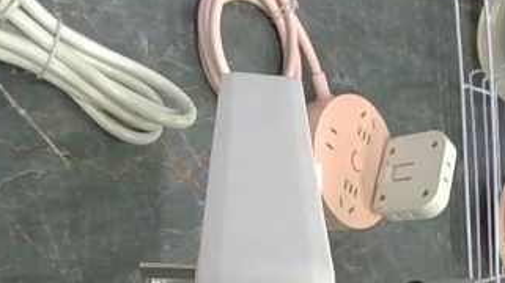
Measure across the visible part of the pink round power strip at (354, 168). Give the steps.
Physical size: about 9.9 cm
Edges: (344, 94), (363, 228)
Size in pixels = sqrt((363 - 344)^2 + (228 - 94)^2) = 135 px
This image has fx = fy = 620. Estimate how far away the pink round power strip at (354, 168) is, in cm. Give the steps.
Distance from the camera = focal length * physical size / size in pixels = 620 * 9.9 / 135 = 45.5 cm
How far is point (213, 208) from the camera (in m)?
0.154
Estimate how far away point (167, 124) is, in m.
0.320
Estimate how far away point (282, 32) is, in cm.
43.4
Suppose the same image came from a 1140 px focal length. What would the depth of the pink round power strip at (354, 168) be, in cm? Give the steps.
Distance from the camera = focal length * physical size / size in pixels = 1140 * 9.9 / 135 = 83.6 cm
